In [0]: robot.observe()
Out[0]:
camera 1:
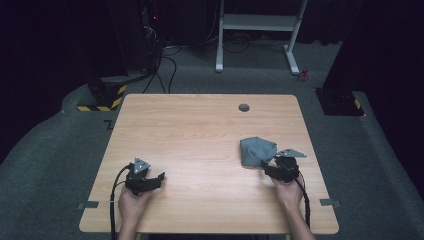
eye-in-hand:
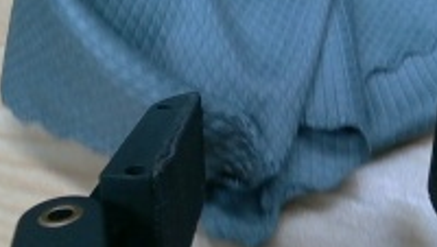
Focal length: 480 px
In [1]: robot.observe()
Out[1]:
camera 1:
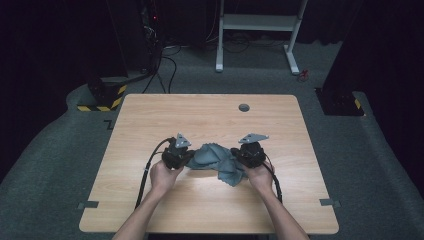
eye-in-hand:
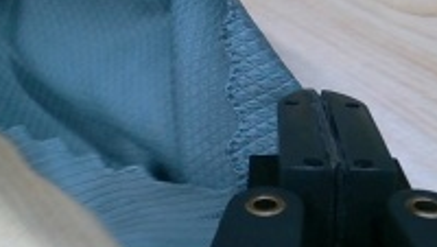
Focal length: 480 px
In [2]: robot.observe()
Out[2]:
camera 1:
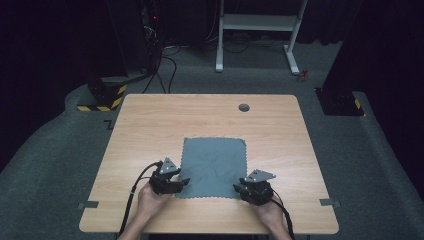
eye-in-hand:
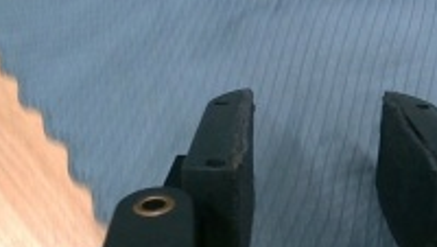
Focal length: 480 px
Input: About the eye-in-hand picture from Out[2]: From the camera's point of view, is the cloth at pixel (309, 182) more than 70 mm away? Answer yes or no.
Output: Yes
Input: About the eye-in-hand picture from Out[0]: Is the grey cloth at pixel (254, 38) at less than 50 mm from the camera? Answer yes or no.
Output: No
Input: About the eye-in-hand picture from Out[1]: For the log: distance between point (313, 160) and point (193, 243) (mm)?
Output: Approximately 83 mm
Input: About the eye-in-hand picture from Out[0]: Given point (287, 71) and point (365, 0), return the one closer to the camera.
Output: Point (287, 71)
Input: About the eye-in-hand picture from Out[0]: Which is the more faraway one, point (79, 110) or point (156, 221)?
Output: Point (79, 110)
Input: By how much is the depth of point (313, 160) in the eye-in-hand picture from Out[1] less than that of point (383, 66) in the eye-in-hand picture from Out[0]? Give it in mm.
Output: 34 mm
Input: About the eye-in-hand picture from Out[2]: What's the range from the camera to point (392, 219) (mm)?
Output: Approximately 90 mm
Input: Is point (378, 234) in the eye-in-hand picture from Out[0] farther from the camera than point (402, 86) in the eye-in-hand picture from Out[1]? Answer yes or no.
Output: No
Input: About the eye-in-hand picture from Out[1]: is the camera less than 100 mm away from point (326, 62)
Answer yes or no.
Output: No
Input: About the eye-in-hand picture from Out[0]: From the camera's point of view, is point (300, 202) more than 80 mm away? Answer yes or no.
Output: Yes
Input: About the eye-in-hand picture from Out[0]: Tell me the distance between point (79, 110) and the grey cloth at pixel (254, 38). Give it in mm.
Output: Approximately 44 mm
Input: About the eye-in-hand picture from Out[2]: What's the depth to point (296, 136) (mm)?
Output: Approximately 117 mm
